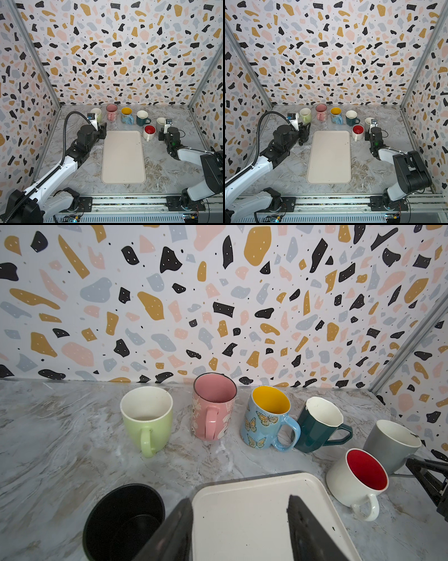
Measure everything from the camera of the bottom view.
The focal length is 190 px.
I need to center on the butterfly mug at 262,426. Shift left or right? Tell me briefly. Right.
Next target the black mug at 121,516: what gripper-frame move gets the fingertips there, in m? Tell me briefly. 0.164 meters to the left, 0.162 meters down and 0.109 meters forward.
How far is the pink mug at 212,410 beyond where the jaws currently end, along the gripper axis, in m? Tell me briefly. Around 0.232 meters to go.
